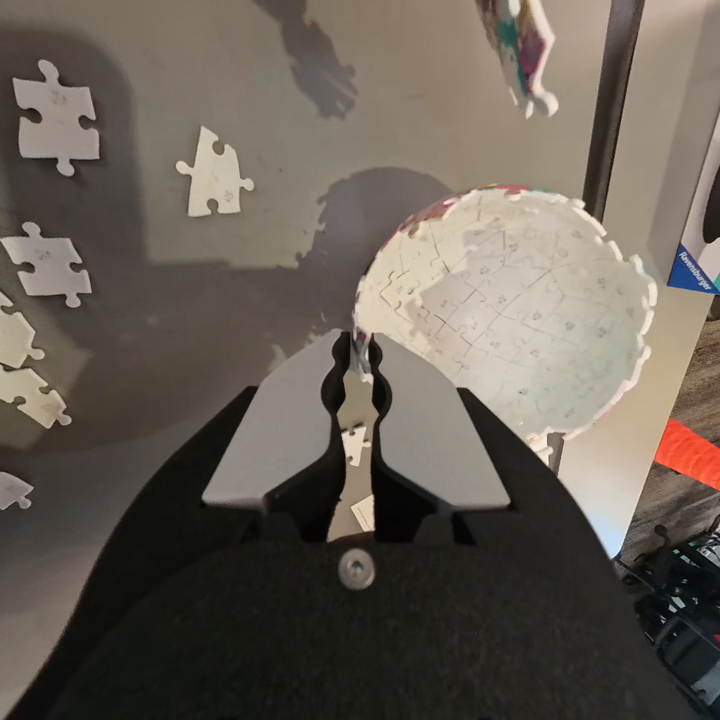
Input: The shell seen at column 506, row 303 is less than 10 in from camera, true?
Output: Yes
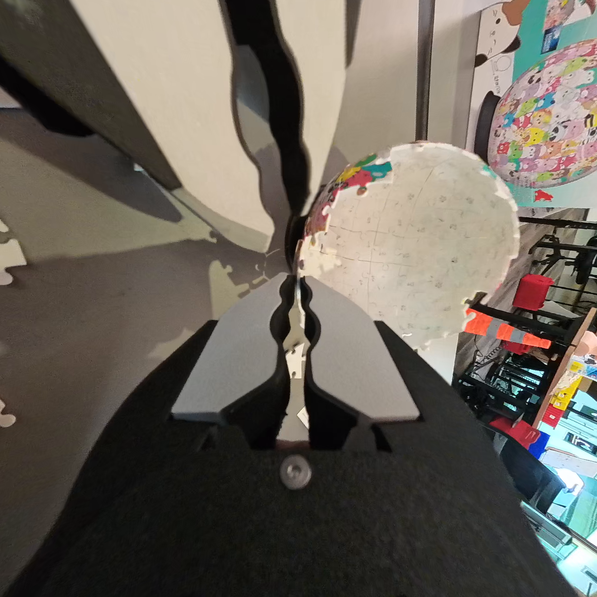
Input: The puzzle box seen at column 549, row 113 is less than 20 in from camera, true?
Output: Yes
